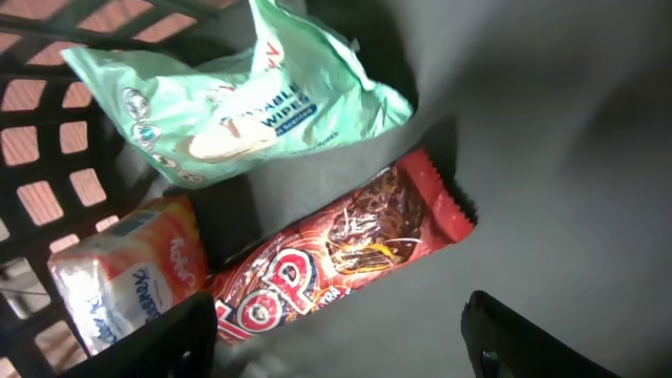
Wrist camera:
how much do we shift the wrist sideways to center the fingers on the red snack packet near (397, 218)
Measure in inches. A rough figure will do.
right: 1
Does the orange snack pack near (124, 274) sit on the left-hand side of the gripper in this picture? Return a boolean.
true
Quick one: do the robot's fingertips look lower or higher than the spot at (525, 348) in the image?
higher
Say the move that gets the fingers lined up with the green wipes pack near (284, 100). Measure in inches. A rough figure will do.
left: 1 and up: 2
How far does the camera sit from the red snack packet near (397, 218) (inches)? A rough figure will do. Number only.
6
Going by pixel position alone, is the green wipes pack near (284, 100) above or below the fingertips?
above
